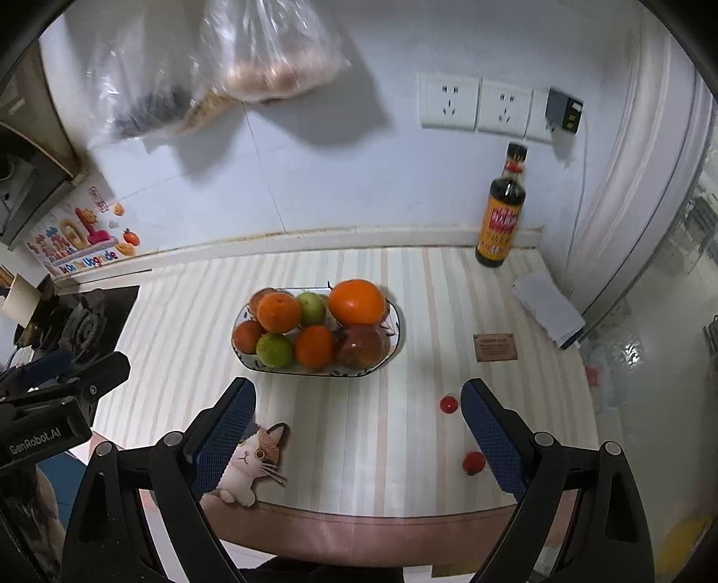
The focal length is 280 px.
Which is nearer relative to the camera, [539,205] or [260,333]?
[260,333]

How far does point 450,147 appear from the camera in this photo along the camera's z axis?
1.228 feet

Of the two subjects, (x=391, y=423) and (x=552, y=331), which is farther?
(x=552, y=331)

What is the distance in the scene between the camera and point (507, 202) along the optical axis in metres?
0.376

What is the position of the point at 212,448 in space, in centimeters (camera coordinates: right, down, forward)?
(-4.6, 4.6, 7.2)

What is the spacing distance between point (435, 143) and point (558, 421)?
18.74 inches

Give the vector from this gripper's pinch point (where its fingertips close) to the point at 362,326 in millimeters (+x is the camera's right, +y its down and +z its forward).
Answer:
(7, -7, 250)

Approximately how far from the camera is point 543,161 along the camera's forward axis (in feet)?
1.178

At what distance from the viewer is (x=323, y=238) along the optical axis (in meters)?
0.543

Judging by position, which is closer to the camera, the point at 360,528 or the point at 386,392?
the point at 360,528

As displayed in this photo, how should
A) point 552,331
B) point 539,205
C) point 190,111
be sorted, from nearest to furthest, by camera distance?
point 190,111
point 552,331
point 539,205

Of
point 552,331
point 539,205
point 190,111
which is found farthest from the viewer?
point 539,205

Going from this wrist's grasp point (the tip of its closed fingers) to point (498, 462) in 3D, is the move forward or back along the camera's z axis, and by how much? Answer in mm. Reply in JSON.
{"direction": "back", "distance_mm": 57}

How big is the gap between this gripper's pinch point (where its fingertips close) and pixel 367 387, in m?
0.279

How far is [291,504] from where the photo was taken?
0.982 ft

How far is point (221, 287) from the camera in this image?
541 mm

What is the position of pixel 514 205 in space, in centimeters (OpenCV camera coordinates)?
(25.4, -16.0, 37.5)

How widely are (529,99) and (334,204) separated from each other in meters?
0.394

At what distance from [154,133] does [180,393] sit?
0.445 meters

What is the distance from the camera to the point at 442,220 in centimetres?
50.6

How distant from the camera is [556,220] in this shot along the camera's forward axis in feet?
1.508

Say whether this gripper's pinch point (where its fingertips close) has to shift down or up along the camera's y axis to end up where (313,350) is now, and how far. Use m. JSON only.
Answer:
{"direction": "down", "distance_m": 0.027}

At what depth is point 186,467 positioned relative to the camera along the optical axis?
0.060m

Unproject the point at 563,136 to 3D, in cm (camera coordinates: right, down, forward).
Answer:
(35.2, -28.7, 30.5)

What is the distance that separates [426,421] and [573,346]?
0.303 metres

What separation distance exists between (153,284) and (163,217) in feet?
0.618

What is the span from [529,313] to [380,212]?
333mm
